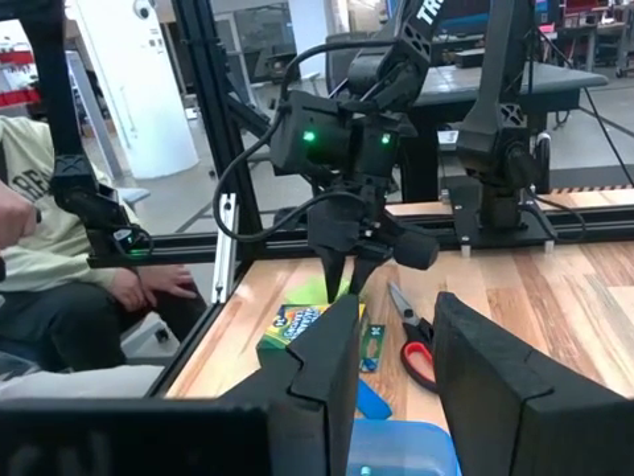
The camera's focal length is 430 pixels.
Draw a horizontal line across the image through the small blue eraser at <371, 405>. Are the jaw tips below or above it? In the image, the jaw tips are above the small blue eraser at <371, 405>.
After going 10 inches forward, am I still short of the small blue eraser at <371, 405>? no
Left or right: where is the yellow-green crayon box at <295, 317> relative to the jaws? The answer is left.
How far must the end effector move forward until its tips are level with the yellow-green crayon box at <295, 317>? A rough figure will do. Approximately 12 inches.
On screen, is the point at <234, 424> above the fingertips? No.
